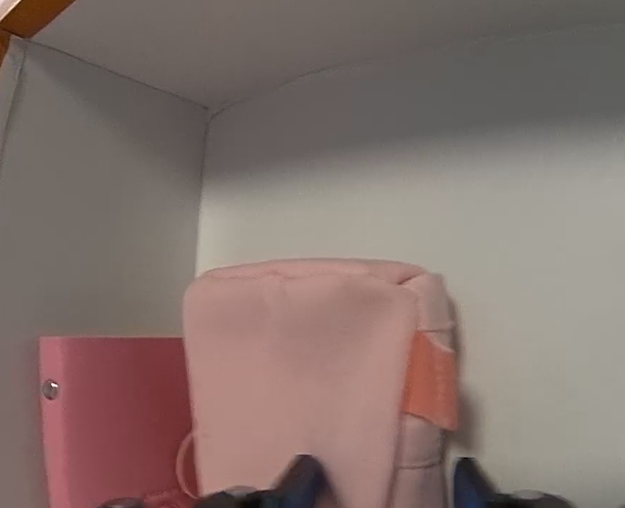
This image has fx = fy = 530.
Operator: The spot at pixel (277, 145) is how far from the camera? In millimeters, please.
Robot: Looks like 207 mm.
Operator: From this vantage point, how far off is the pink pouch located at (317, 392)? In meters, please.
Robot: About 0.138 m.
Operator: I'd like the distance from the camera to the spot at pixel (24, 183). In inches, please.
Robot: I'd estimate 7.3 in.
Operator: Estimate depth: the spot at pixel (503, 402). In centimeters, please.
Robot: Its depth is about 14.3 cm.
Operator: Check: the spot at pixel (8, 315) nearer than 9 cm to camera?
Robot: No.
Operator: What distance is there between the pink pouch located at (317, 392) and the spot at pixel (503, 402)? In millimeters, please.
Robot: Roughly 55 mm in a straight line.
